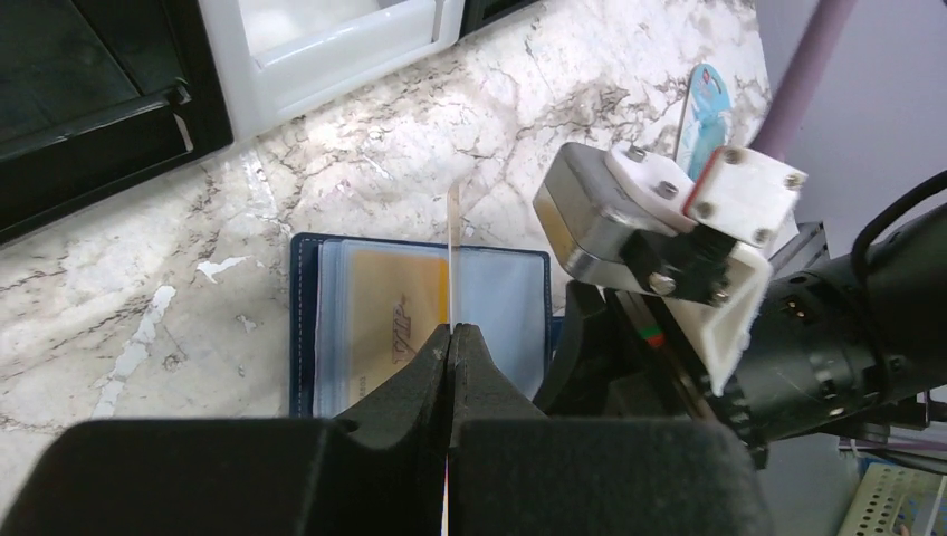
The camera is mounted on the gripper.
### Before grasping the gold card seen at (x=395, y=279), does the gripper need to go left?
yes

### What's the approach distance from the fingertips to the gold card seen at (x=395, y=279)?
The fingertips would draw level with the gold card seen at (x=395, y=279) after a forward move of 6.5 centimetres.

